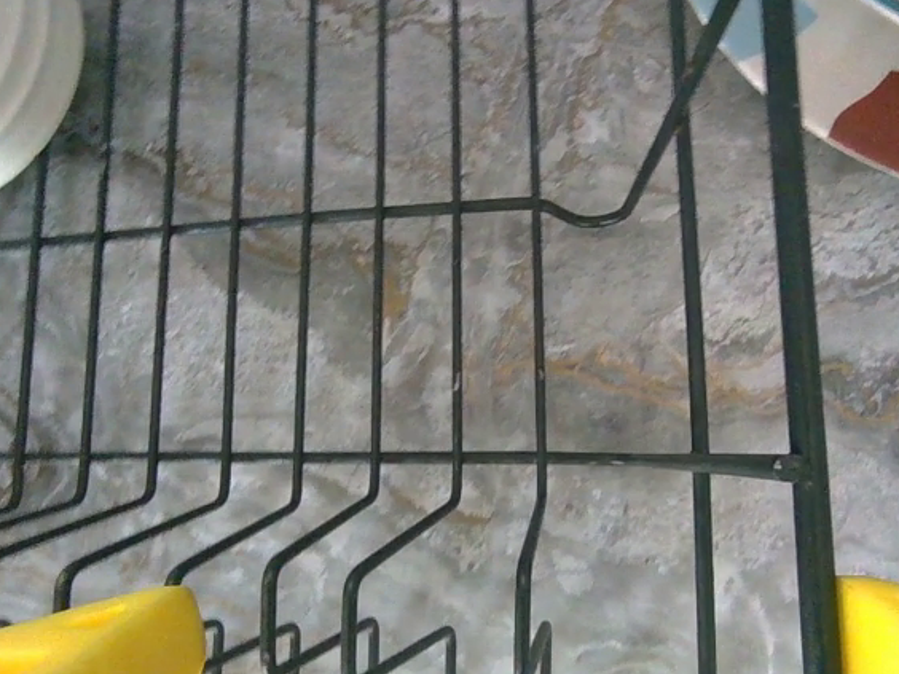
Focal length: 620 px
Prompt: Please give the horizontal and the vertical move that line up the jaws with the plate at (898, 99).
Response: 4.8 inches right, 2.7 inches up

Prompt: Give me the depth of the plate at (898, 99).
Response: 7.4 inches

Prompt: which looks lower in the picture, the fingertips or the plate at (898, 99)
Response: the fingertips

